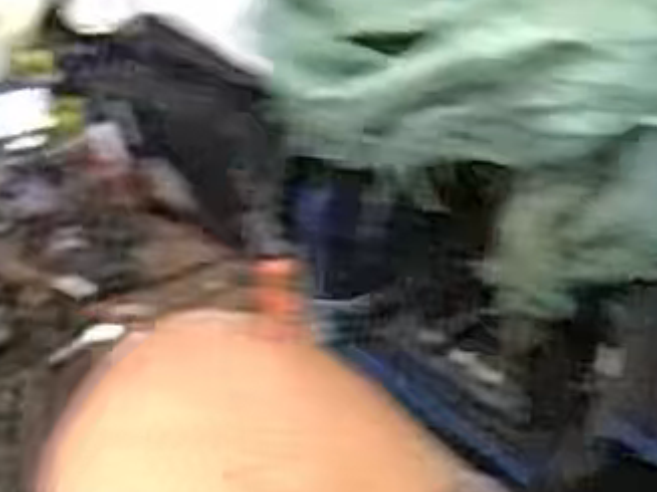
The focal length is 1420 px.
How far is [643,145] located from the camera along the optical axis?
711mm

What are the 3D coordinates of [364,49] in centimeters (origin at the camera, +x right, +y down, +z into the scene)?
(1.8, -9.4, 68.8)

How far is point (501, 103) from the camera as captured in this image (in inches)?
27.27

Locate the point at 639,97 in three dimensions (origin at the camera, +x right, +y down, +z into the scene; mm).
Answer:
(151, -73, 680)

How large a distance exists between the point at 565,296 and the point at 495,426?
0.10 m

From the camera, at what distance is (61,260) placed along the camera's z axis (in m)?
1.06

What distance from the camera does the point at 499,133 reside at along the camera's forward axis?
0.70 meters

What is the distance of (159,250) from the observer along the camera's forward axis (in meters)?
1.06

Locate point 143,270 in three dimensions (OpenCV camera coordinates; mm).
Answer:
(-128, 18, 1052)

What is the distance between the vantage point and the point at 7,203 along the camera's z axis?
43.77 inches

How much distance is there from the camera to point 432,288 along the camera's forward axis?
838 mm

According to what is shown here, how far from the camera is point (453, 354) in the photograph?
33.13 inches

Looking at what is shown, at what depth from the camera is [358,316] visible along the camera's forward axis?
79.2 cm

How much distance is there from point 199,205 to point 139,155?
62 mm
